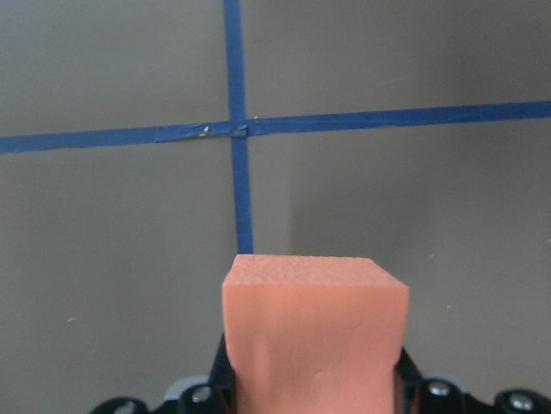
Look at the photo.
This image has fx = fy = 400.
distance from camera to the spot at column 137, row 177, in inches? 9.5 in, roughly.
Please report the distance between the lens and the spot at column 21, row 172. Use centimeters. It's 24.2 cm away.
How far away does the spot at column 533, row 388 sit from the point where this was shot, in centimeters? It's roughly 24.0 cm from the lens.
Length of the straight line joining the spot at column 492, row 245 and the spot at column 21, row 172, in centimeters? Just about 28.6 cm.
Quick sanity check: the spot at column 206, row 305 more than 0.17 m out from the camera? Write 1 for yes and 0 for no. 1
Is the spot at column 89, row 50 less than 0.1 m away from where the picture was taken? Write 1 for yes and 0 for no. 0
